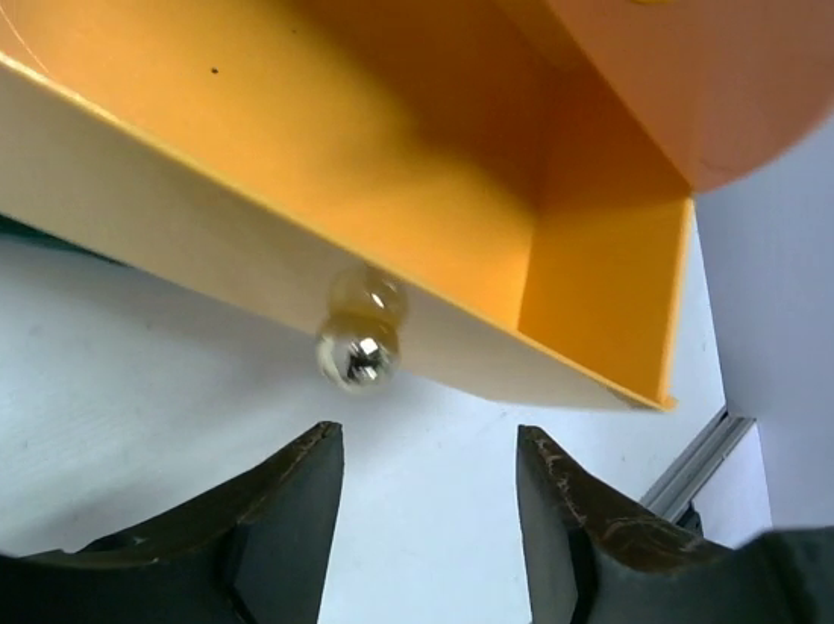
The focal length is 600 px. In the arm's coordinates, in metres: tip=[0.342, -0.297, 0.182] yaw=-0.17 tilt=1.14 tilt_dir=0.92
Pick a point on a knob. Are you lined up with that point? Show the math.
Knob: pixel (358, 355)
Spot straight below the gripper: (179, 420)
Error right in the image ≈ -0.009 m, ignoring height (the point only appears right of the landing spot because of the viewpoint)
Error up in the image ≈ 0.021 m
Image right, in the arm's axes = (cos(yaw), sin(yaw)) = (cos(-0.17), sin(-0.17)) = (0.986, -0.169)
Image up, in the arm's axes = (-sin(yaw), cos(yaw)) = (0.169, 0.986)
Move = error right × image right + error up × image up = -0.009 × (0.986, -0.169) + 0.021 × (0.169, 0.986) = (-0.005, 0.022) m
Goal = tip + move = (0.342, -0.297) + (-0.005, 0.022) = (0.337, -0.275) m
Distance to move = √((-0.005)² + 0.022²) = 0.023 m
Lined up (within 0.02 m)? 0.023 ≥ 0.02, so no
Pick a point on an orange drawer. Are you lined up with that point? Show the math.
Orange drawer: pixel (431, 182)
Spot straight below the gripper: (179, 420)
Error right in the image ≈ 0.063 m
Error up in the image ≈ 0.099 m
Image right, in the arm's axes = (cos(yaw), sin(yaw)) = (cos(-0.17), sin(-0.17)) = (0.986, -0.169)
Image up, in the arm's axes = (-sin(yaw), cos(yaw)) = (0.169, 0.986)
Move = error right × image right + error up × image up = 0.063 × (0.986, -0.169) + 0.099 × (0.169, 0.986) = (0.079, 0.087) m
Goal = tip + move = (0.342, -0.297) + (0.079, 0.087) = (0.421, -0.210) m
Distance to move = √(0.079² + 0.087²) = 0.118 m
Lined up (within 0.02 m)? 0.118 ≥ 0.02, so no
